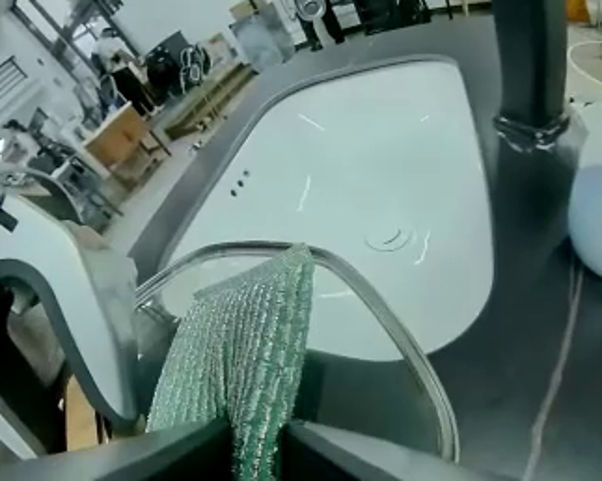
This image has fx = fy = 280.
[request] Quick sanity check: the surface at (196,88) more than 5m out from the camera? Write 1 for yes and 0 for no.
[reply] 0
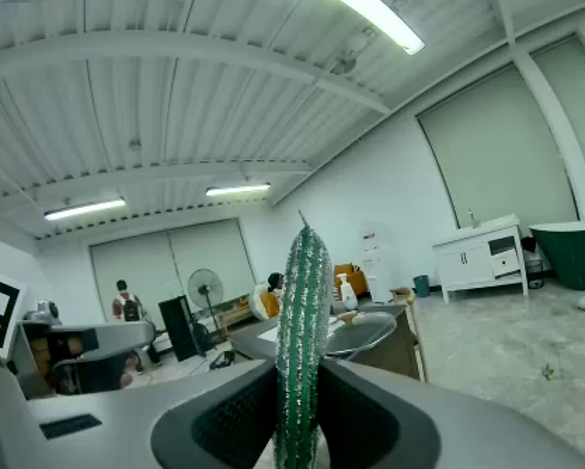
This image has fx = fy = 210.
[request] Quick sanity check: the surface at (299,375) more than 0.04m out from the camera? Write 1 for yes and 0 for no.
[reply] 1
